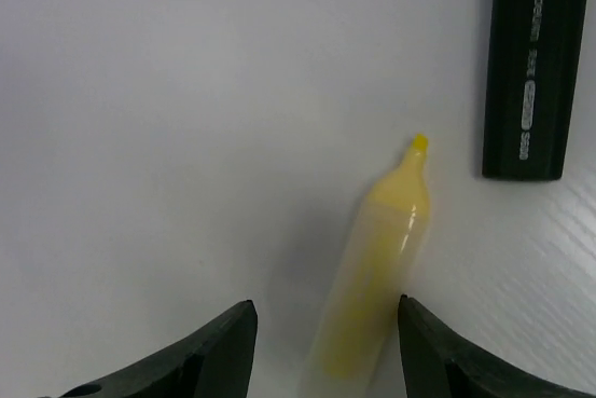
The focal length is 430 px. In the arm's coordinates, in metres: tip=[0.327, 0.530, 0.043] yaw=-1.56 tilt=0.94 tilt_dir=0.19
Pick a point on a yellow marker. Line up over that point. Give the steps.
Yellow marker: pixel (390, 223)
Spot straight below the gripper: (327, 308)
Error right in the image ≈ 0.024 m
Error up in the image ≈ 0.029 m
Image right, in the arm's axes = (cos(yaw), sin(yaw)) = (cos(-1.56), sin(-1.56)) = (0.011, -1.000)
Image up, in the arm's axes = (-sin(yaw), cos(yaw)) = (1.000, 0.011)
Move = error right × image right + error up × image up = 0.024 × (0.011, -1.000) + 0.029 × (1.000, 0.011) = (0.029, -0.024) m
New position = tip + move = (0.327, 0.530) + (0.029, -0.024) = (0.356, 0.506) m
Length of the move = √(0.029² + (-0.024)²) = 0.038 m
Lined up before the move (within 0.02 m)? 0.038 ≥ 0.02, so no
